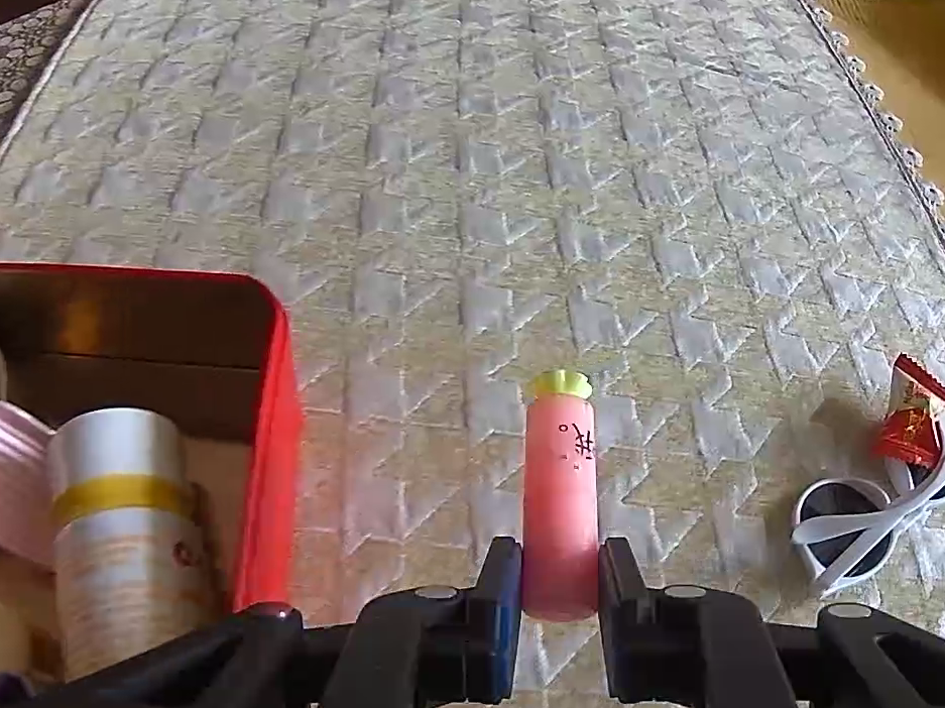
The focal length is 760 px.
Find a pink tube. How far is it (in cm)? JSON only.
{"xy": [559, 511], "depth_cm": 14.4}
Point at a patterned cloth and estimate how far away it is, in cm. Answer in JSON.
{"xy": [466, 158], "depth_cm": 34.8}
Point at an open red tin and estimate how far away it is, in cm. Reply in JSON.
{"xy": [264, 431], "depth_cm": 19.0}
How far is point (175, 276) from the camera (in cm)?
20.7
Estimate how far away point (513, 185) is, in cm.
34.4
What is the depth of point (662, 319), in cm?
31.8
